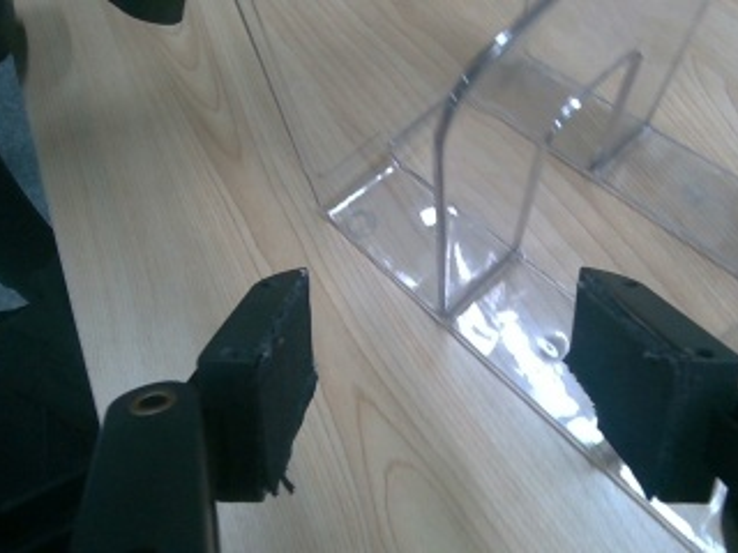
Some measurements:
Compute the depth of the spot at pixel (411, 286) in camera coordinates.
A) 12.4 centimetres
B) 4.0 centimetres
C) 21.8 centimetres
D) 7.0 centimetres
=> C
What is the depth separation between the spot at pixel (669, 208) and the spot at pixel (70, 355), the farther of the two?
A) 5.6 centimetres
B) 10.5 centimetres
=> B
Estimate how far from the lens the spot at pixel (197, 33) is.
A) 15.8 centimetres
B) 127.5 centimetres
C) 31.6 centimetres
D) 63.5 centimetres
=> C
From the camera's point of view, is the spot at pixel (644, 215) or the spot at pixel (324, 157) farther away?
A) the spot at pixel (644, 215)
B) the spot at pixel (324, 157)
=> B
